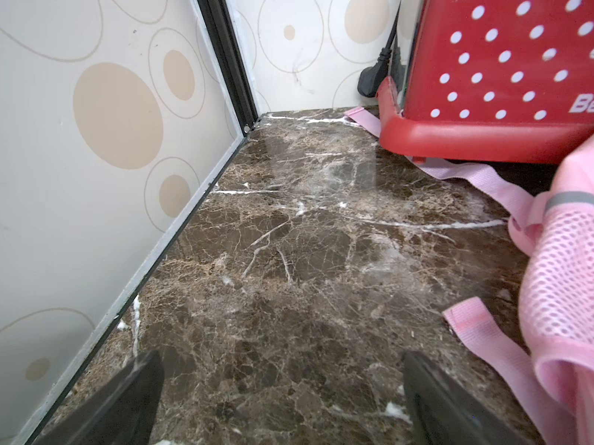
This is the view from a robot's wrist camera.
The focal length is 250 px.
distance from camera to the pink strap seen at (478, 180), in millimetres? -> That's 217 millimetres.
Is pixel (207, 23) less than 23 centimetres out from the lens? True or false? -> False.
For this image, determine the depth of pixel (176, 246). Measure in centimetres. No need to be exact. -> It's 26 centimetres away.
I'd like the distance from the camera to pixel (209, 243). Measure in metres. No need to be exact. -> It's about 0.26 metres away.
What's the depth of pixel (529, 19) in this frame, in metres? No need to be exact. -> Depth: 0.17 metres.
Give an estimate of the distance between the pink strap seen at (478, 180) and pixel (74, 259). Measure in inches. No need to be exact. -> Estimated: 15 inches.
